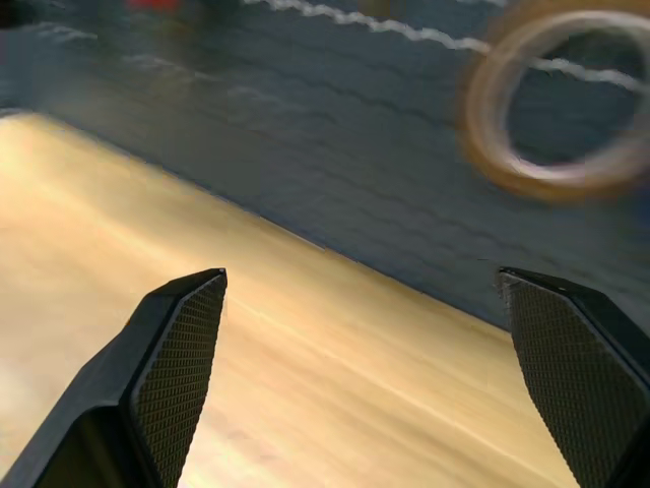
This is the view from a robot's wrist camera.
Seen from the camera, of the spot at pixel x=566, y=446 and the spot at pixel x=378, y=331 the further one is the spot at pixel x=378, y=331.
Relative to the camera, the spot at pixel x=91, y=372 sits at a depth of 6 cm.
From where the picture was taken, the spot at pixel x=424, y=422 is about 29 cm away.
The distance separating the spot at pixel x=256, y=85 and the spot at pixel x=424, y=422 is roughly 30 cm.
